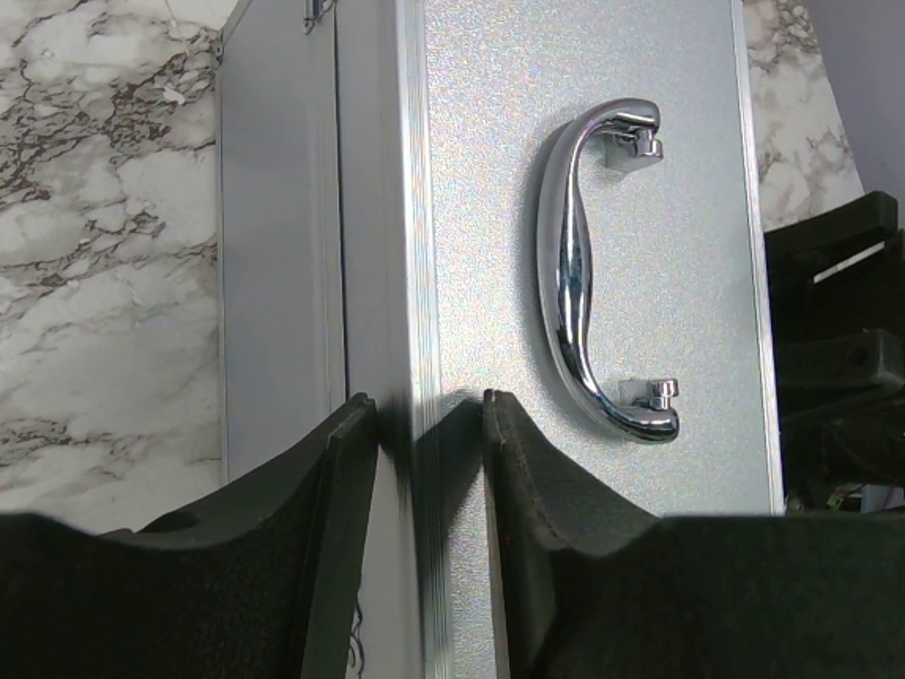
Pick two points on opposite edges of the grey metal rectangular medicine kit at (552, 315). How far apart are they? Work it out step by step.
Real size ≈ 21.0 cm
Edges: (222, 324), (767, 310)
Size in pixels = √((767 - 222)² + (324 - 310)²) = 545 px
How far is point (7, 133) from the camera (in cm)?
22.8
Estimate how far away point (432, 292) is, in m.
0.142
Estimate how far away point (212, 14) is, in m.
0.275
